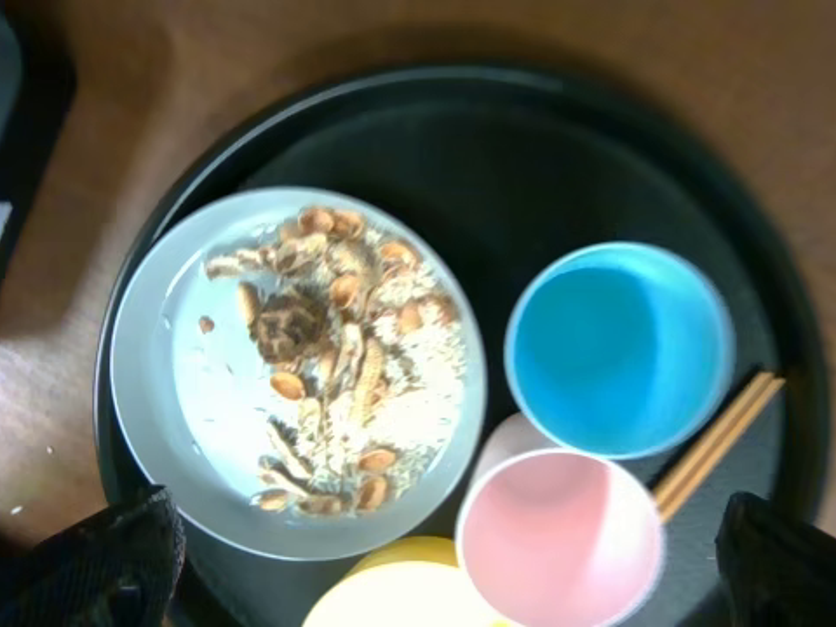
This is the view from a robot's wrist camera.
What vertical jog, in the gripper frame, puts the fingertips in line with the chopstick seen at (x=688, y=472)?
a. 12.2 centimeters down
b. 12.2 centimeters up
a
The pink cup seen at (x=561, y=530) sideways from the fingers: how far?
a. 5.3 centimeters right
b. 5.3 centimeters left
a
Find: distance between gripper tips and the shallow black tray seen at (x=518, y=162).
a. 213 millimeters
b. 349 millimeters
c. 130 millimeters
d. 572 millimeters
a
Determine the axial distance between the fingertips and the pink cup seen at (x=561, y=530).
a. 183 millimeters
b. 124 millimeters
b
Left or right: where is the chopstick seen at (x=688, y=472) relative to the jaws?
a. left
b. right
b
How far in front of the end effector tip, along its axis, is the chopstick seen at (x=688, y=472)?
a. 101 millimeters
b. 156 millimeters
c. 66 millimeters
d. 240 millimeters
b
